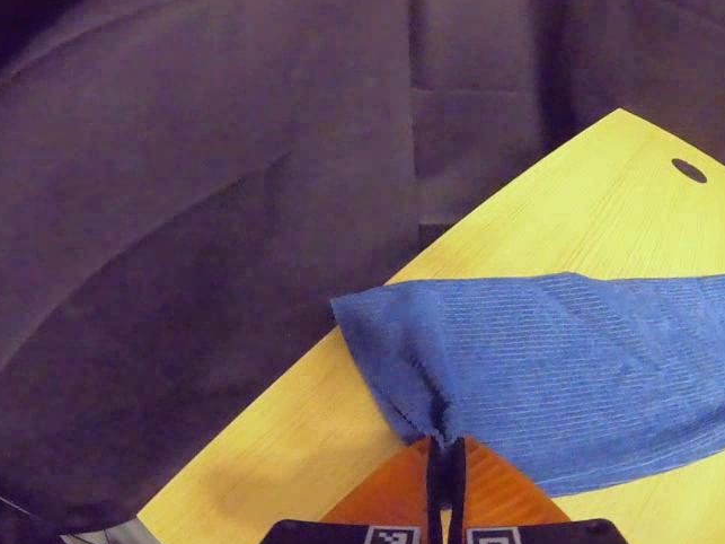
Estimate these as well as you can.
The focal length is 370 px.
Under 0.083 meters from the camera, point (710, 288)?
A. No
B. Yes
A
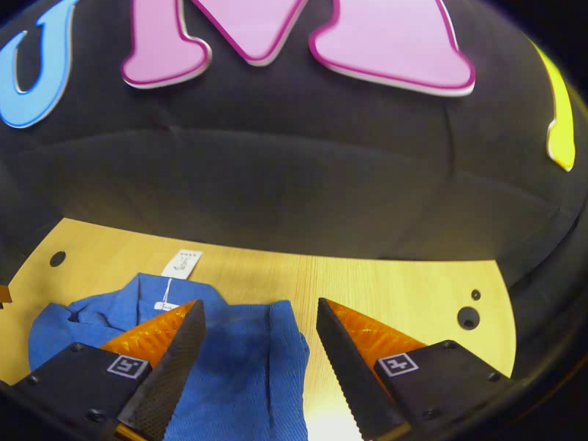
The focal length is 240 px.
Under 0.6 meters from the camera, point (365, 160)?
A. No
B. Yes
B
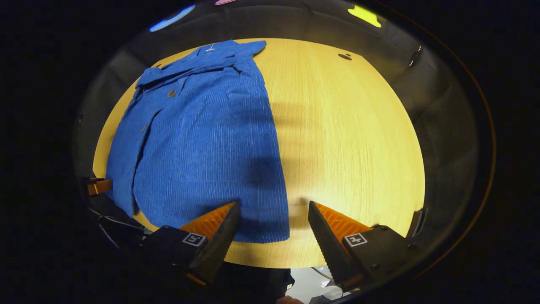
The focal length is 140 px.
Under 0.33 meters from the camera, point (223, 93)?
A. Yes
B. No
A
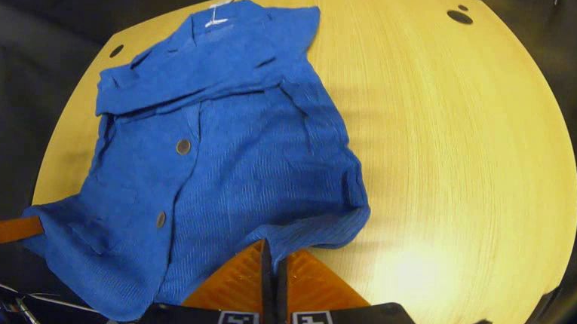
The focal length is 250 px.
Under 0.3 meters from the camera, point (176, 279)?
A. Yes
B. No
A
